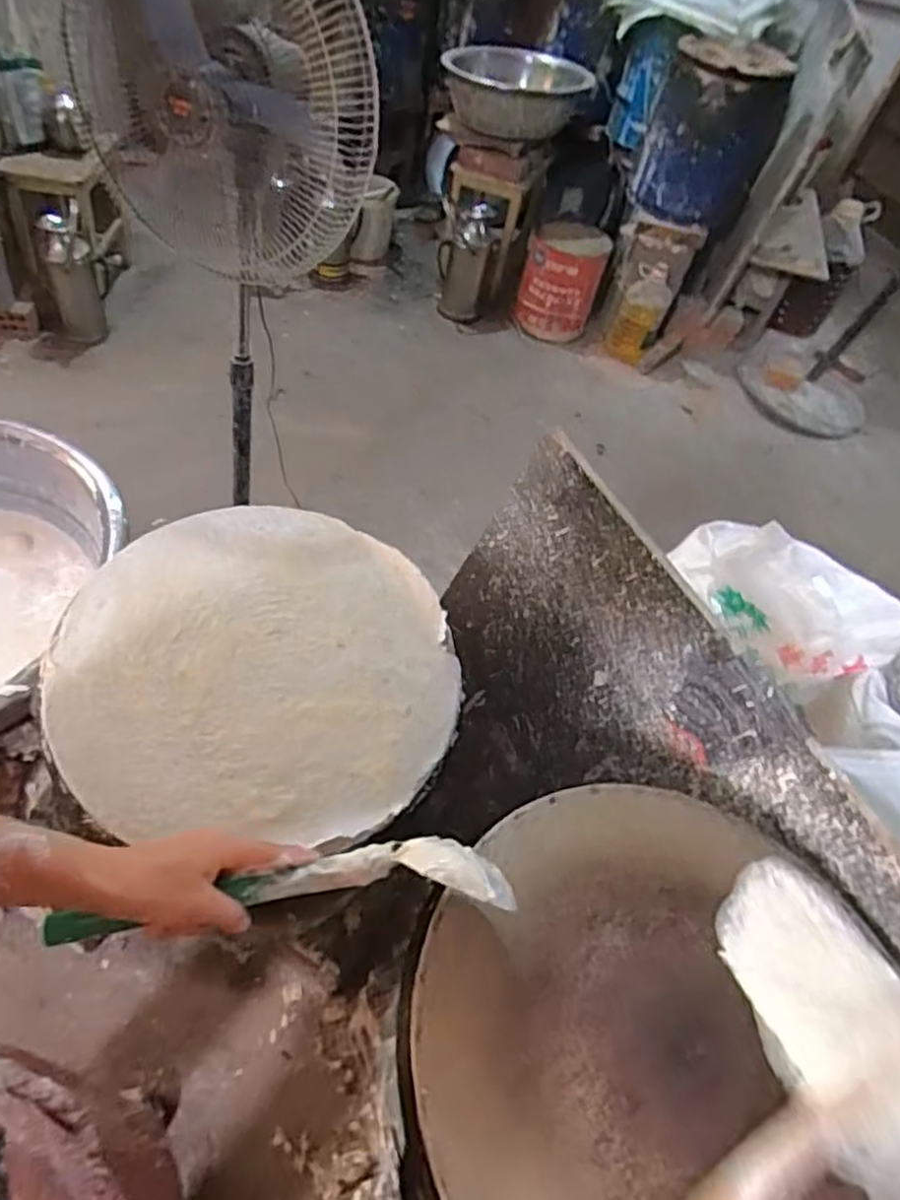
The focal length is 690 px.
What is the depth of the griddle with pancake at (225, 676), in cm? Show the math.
Edges: (38, 683), (462, 681)
Real size ≈ 38.7 cm
Apparent size = sqrt((462 - 38)^2 + (683 - 681)^2) = 424 px
Distance from the camera = focal length * real size / apparent size = 690 * 38.7 / 424 = 63.0 cm
